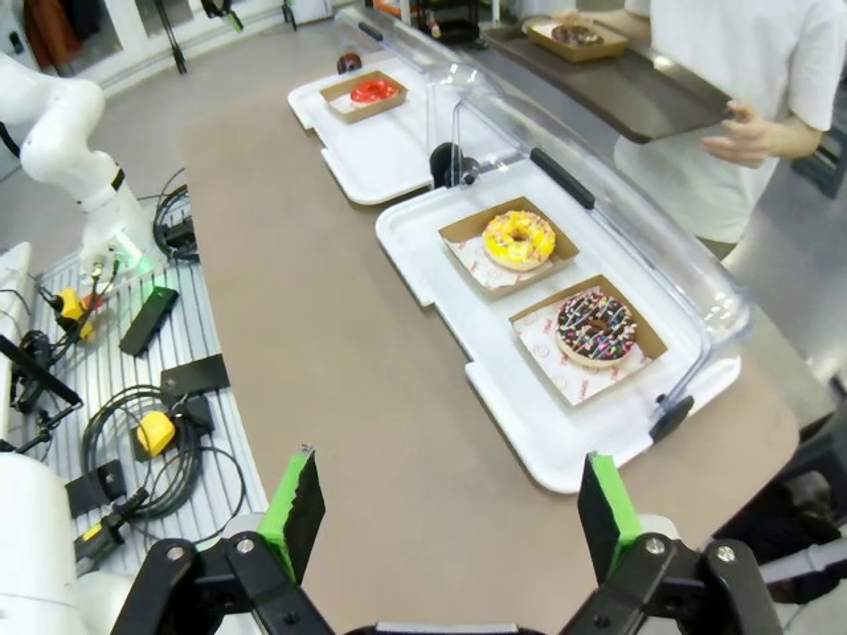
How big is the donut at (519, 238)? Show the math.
True span ≈ 9.2 cm
Edge pixels: (488, 225), (550, 255)
Span in the image = √((550 − 488)² + (255 − 225)²) = 69 px
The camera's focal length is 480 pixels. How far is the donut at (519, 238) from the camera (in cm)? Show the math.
Depth = focal length × true span ÷ span in the image = 480 × 9.2 ÷ 69 = 64.0 cm
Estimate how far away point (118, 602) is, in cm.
31.1
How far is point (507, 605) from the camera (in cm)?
40.3
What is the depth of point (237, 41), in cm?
344.3
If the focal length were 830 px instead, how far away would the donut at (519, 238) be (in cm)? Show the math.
Depth = focal length × true span ÷ span in the image = 830 × 9.2 ÷ 69 = 110.7 cm
